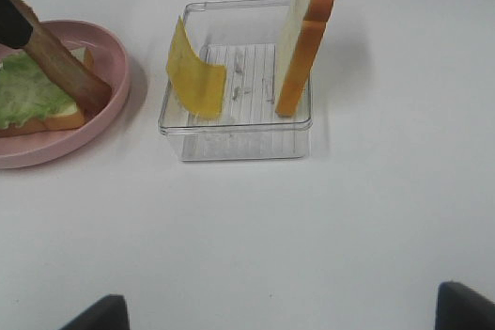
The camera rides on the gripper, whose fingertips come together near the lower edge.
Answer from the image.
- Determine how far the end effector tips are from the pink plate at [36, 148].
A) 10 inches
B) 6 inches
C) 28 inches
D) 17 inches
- D
